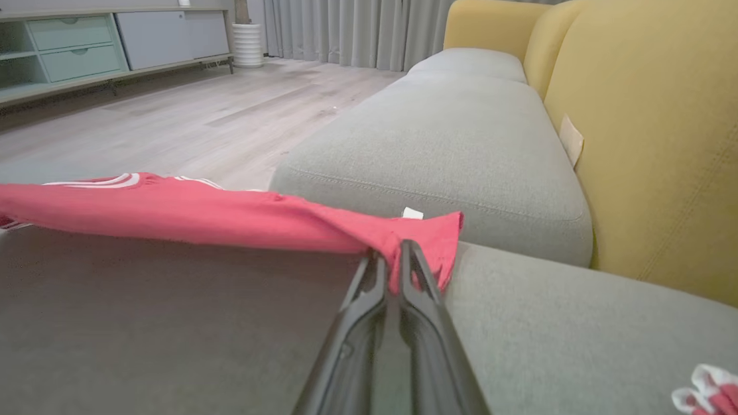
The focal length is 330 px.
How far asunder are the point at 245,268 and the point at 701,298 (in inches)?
17.45

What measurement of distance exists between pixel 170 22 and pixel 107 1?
40.6 centimetres

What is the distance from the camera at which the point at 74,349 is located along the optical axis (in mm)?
204

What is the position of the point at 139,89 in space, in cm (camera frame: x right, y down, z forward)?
(-160.6, -82.4, 238.8)

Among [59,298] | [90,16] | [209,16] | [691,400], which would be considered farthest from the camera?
[209,16]

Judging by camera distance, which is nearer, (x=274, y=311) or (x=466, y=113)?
(x=274, y=311)

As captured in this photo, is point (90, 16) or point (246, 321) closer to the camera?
point (246, 321)

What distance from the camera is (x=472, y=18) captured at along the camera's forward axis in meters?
2.36

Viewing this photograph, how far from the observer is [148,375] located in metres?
0.19

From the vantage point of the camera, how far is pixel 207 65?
313.1cm

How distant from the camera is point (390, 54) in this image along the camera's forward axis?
350.5 centimetres

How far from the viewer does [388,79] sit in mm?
3106

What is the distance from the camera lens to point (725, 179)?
0.31m

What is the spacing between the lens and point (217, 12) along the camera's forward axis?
2.65m

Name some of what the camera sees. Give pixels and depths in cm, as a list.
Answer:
- yellow backrest [694, 125]: 33.7 cm

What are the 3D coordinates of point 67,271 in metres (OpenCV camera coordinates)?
(-0.243, 0.052, 0.267)

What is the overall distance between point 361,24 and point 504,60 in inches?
81.02

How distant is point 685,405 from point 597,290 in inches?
5.12
